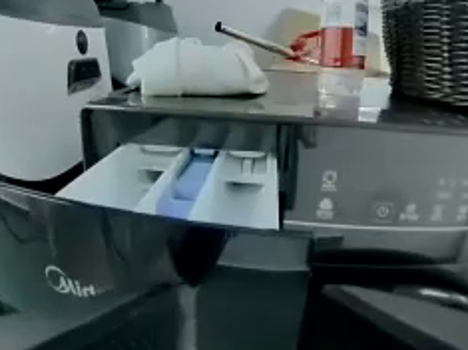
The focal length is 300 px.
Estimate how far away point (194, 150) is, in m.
0.271
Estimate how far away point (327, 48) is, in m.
0.372
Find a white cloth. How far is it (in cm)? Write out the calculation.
Position in the image: (194, 64)
Edges: (131, 69), (257, 65)
Apparent size = √((257 − 131)² + (69 − 65)²) = 126 px
Actual size ≈ 13.7 cm
Depth = focal length × actual size / apparent size = 300 × 13.7 / 126 = 32.6 cm
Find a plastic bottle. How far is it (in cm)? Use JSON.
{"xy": [343, 16], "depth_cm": 35.0}
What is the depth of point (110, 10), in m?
1.041
